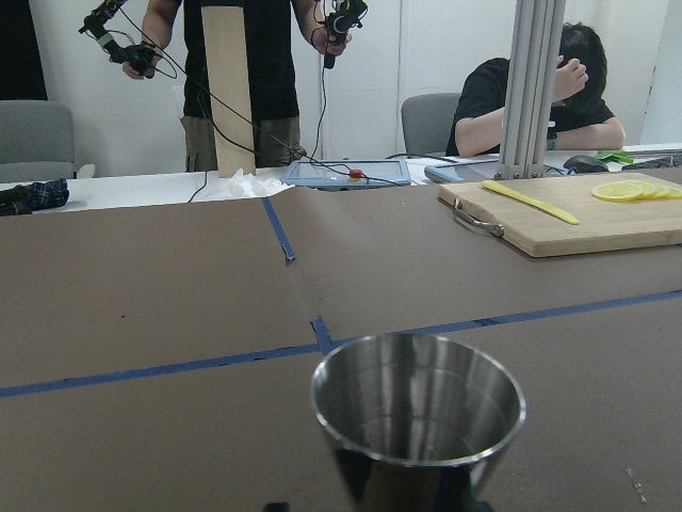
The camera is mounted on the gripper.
Operator: Estimate the distance between the camera and the point at x=224, y=31. Answer in inches. Answer in JSON.
Robot: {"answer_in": 45.5}
Operator: Is the distance from the camera to the point at x=375, y=47 smaller than the distance from the camera to the point at x=444, y=440? Answer in JSON.
Robot: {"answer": false}
Operator: What depth does the camera see the point at x=3, y=225 at? Answer in inches. Answer in JSON.
Robot: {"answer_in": 23.8}
Operator: Compute the norm of the vector from the point at x=224, y=31 to the point at x=524, y=225. Answer in inches. Answer in JSON.
Robot: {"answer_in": 36.5}
Operator: I need to know which of the point at x=524, y=225 and the point at x=52, y=429 is farther from the camera. Answer in JSON.
Robot: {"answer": "point at x=524, y=225"}
Operator: What's the camera depth reading for the point at x=493, y=243? Answer in inches. Answer in JSON.
Robot: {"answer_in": 20.8}
